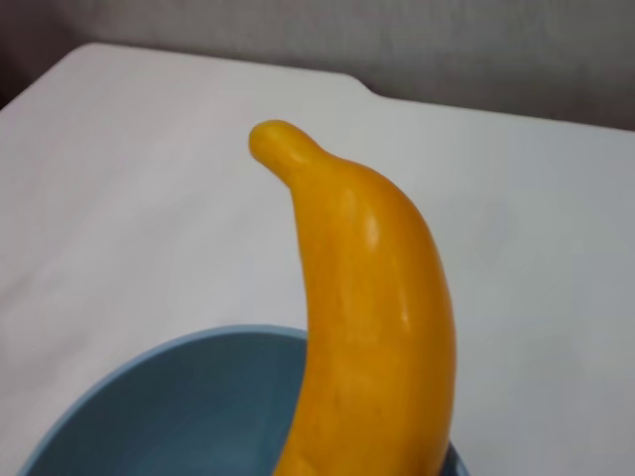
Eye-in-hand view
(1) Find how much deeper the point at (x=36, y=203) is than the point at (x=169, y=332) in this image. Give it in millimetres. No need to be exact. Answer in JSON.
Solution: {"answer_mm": 137}
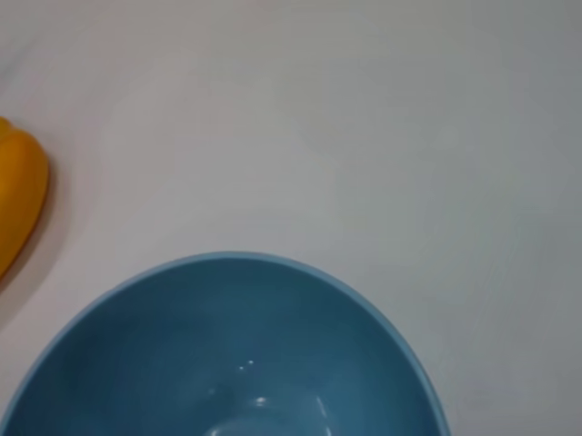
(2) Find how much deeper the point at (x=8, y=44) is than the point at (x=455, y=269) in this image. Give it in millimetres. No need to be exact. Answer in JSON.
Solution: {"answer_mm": 144}
